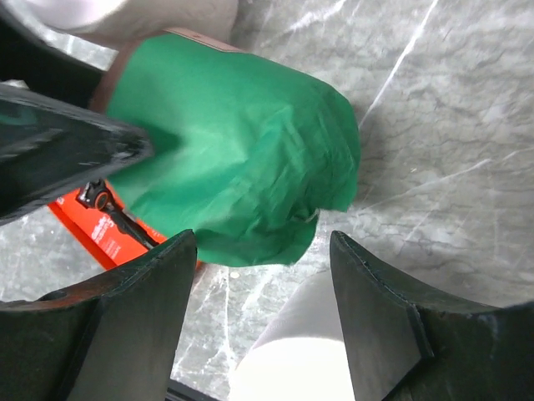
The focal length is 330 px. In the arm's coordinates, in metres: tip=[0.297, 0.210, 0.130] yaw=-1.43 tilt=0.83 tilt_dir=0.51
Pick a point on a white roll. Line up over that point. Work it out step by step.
White roll: pixel (295, 362)
Going straight down, the gripper lands at: (269, 234)
Gap right in the picture ≈ 0.012 m
Gap up in the picture ≈ -0.067 m
Picture right, in the arm's axes = (cos(yaw), sin(yaw)) = (cos(-1.43), sin(-1.43)) = (0.140, -0.990)
Picture up, in the arm's axes = (-sin(yaw), cos(yaw)) = (0.990, 0.140)
Move = gap right · picture right + gap up · picture up = 0.012 · (0.140, -0.990) + (-0.067) · (0.990, 0.140) = (-0.065, -0.021) m
New position = tip + move = (0.297, 0.210) + (-0.065, -0.021) = (0.232, 0.189) m
Distance to move = √((-0.065)² + (-0.021)²) = 0.068 m
Lined up already (within 0.02 m)? 0.068 ≥ 0.02, so no
